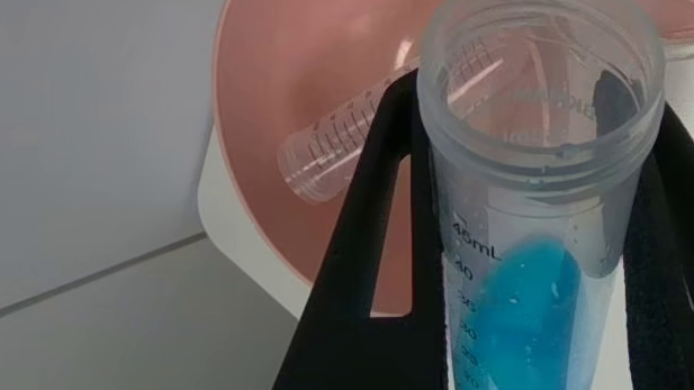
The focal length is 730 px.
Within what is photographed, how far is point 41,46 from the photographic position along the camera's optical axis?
0.317 metres

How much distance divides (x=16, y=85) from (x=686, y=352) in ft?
1.015

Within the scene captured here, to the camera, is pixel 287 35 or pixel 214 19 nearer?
pixel 287 35

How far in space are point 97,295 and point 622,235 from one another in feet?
1.264

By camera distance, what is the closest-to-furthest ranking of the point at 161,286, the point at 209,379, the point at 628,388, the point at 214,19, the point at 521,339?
the point at 521,339 → the point at 628,388 → the point at 214,19 → the point at 161,286 → the point at 209,379

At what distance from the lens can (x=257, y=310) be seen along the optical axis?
61.6cm

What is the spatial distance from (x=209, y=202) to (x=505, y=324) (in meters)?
0.347

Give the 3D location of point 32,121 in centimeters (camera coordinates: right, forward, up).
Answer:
(-13.4, 33.8, 3.3)

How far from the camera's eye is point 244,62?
0.992 ft

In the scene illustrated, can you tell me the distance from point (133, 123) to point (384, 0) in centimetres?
15.4

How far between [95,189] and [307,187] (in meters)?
0.142

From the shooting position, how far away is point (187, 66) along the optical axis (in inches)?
15.13

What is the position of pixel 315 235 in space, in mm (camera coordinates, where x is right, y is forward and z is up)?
(-11, 306, -16)

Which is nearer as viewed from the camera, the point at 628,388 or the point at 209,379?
the point at 628,388

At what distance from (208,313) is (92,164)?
0.204 metres

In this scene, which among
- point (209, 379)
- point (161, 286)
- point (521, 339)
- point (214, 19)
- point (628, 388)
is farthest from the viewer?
point (209, 379)

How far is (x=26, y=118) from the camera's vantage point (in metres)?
0.335

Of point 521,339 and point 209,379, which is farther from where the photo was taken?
point 209,379

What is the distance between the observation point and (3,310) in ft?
1.301

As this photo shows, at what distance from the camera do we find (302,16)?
300mm

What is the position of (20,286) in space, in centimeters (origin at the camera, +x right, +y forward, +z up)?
(-15.8, 39.4, -4.3)

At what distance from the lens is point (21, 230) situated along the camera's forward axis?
373 millimetres

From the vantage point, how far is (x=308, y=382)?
0.248ft
